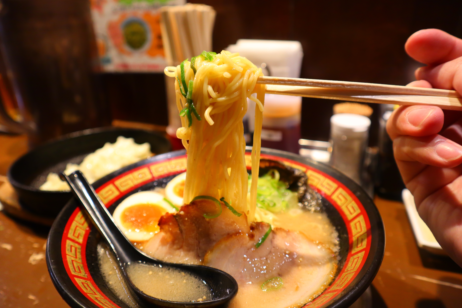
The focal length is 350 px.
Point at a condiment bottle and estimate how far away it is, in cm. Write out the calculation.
Location: (349, 143)
Endpoints: (349, 114), (349, 177)
Size in pixels = 177 − 114 = 63 px
True size ≈ 6.8 cm
Distance = focal length × true size ÷ size in pixels = 350 × 6.8 ÷ 63 = 37.8 cm
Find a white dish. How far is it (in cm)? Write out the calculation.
Location: (420, 226)
Endpoints: (403, 189), (437, 254)
Size in pixels = √((437 − 403)² + (254 − 189)²) = 73 px
True size ≈ 6.4 cm
Distance = focal length × true size ÷ size in pixels = 350 × 6.4 ÷ 73 = 30.7 cm
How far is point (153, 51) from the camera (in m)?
0.505
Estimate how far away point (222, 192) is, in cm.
27.6
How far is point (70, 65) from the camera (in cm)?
45.5
